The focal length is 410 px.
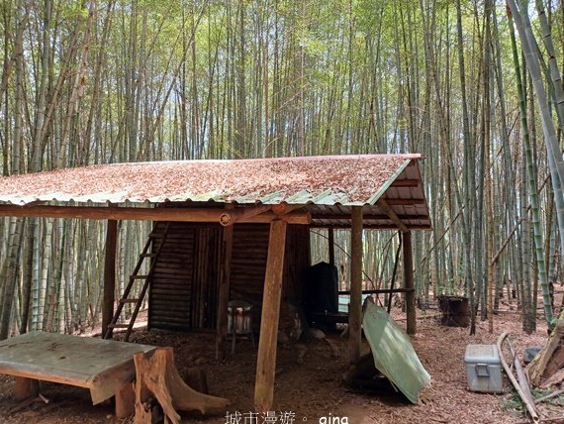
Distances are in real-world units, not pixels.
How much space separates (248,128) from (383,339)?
5731 mm

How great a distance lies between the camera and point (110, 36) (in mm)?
6611

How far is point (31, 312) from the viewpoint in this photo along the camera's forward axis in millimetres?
4412

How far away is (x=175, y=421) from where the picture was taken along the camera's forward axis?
2.76m

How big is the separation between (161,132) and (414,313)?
6387 millimetres

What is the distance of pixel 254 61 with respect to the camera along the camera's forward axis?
311 inches

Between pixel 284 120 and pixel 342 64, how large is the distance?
4.99 ft

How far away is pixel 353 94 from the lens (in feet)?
28.4

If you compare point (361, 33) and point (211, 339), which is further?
point (361, 33)

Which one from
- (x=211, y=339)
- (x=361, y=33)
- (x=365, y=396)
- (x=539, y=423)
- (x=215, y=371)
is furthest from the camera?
(x=361, y=33)

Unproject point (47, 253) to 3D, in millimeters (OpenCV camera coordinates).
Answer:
(-2962, 519, 5220)

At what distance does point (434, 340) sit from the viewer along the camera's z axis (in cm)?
556

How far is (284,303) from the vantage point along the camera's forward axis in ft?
17.7

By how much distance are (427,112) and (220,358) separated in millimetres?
4988

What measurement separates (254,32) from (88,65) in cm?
313

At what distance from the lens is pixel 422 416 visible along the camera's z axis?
10.1 feet

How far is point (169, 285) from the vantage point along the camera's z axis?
18.8ft

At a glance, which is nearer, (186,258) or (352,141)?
(186,258)

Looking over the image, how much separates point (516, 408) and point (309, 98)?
6.62 meters

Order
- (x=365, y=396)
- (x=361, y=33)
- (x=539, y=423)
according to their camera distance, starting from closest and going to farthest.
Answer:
(x=539, y=423) → (x=365, y=396) → (x=361, y=33)

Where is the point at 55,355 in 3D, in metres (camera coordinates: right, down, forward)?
(-1.70, 1.08, 3.11)

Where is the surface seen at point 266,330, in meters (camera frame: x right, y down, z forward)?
(-0.10, 0.80, 2.78)
